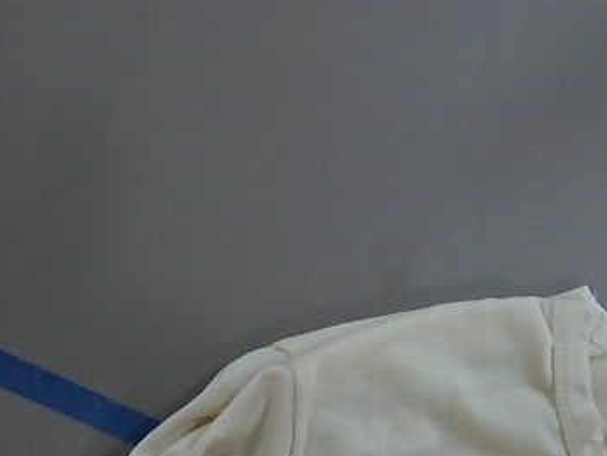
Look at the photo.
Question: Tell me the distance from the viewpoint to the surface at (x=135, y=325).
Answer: About 26.3 centimeters

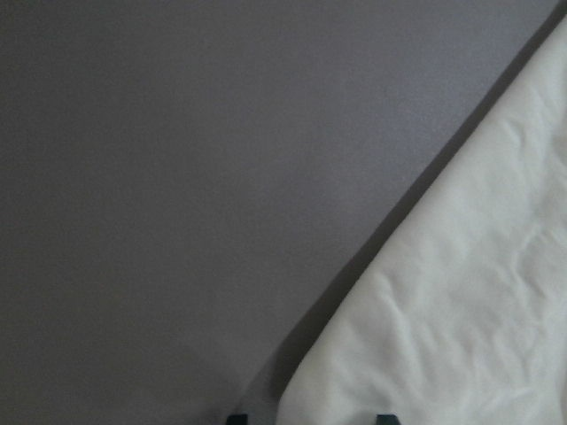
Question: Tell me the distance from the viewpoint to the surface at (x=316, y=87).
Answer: About 16.1 centimeters

